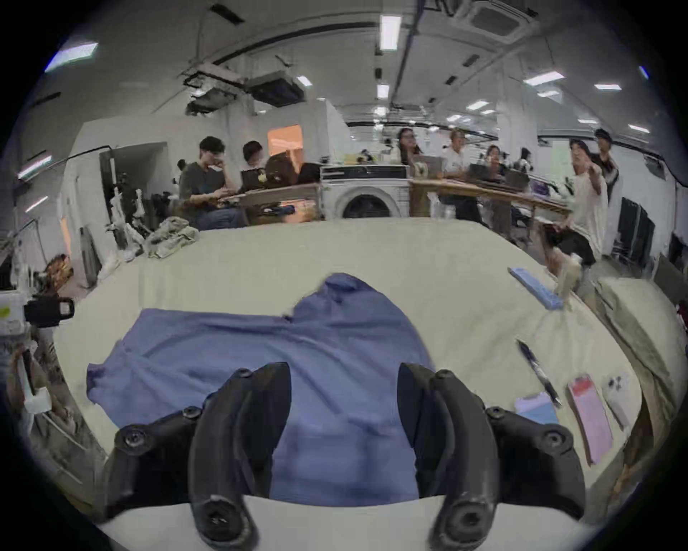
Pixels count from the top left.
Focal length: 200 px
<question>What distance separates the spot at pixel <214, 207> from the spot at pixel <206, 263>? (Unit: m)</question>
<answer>1.204 metres</answer>
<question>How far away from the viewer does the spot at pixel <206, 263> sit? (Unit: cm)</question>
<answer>62.5 centimetres</answer>
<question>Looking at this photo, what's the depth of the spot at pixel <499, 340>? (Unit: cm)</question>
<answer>27.3 centimetres</answer>
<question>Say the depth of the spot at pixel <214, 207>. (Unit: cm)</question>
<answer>148.4 centimetres</answer>
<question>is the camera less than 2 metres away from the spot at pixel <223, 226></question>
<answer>yes</answer>
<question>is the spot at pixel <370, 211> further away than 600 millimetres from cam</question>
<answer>yes</answer>
